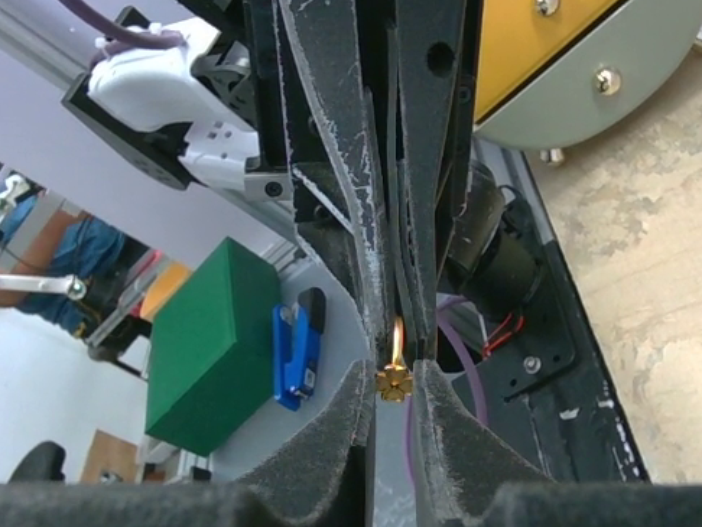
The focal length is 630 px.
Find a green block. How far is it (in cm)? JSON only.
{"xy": [217, 340], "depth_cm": 71.6}
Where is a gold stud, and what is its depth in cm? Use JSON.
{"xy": [395, 380], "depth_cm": 12.7}
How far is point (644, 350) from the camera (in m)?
0.433
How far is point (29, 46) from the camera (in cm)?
76.9
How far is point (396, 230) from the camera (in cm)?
15.9
